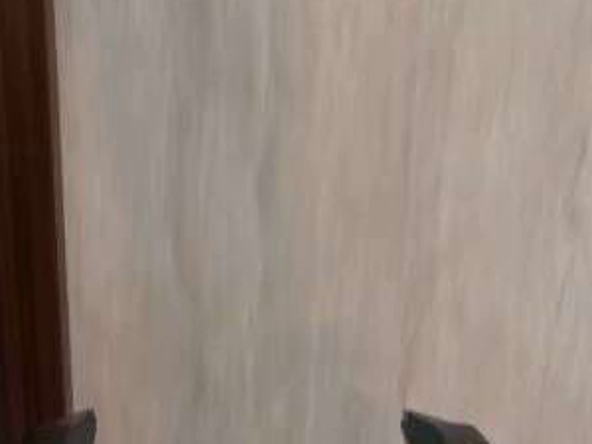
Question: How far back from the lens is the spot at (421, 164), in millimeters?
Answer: around 462 millimeters

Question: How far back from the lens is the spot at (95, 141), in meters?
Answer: around 0.444 meters

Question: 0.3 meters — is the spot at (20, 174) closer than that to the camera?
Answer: no

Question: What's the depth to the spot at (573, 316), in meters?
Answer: around 0.493 meters

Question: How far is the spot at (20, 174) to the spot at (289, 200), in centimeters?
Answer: around 18.8 centimeters

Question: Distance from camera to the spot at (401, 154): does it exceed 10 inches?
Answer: yes

